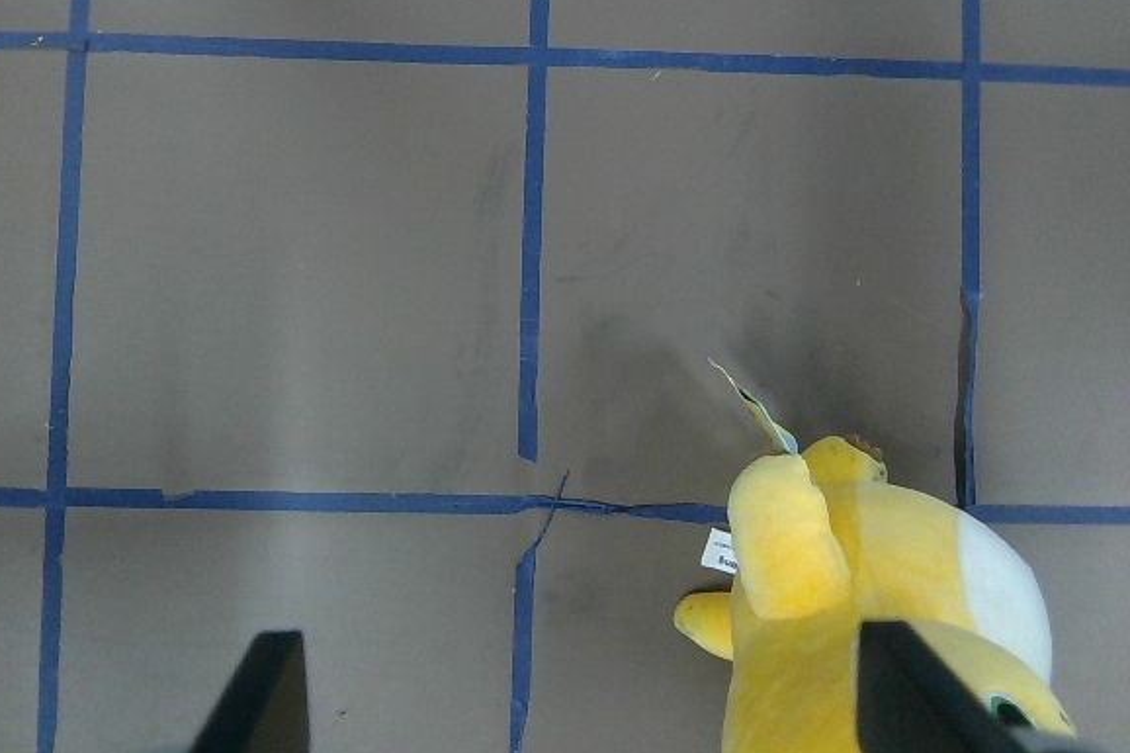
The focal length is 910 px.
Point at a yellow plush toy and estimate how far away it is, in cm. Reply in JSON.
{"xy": [841, 550], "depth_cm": 36.1}
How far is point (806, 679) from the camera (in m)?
0.31
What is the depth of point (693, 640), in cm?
47.4
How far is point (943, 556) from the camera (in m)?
0.36
